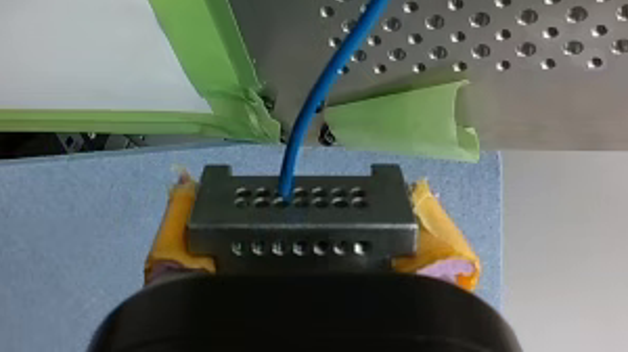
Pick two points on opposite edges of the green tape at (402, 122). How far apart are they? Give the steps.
True size ≈ 7.0 cm
Edge pixels: (340, 143), (456, 123)
Size in pixels = √((456 - 340)² + (143 - 123)²) = 118 px
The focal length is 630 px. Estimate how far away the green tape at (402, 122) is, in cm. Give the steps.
Distance from the camera = focal length × true size / size in pixels = 630 × 7.0 / 118 = 37.4 cm
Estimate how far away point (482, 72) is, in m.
0.320
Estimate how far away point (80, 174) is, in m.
0.448
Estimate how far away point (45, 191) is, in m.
0.462
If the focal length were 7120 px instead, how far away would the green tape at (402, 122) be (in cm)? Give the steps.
Distance from the camera = focal length × true size / size in pixels = 7120 × 7.0 / 118 = 422.4 cm
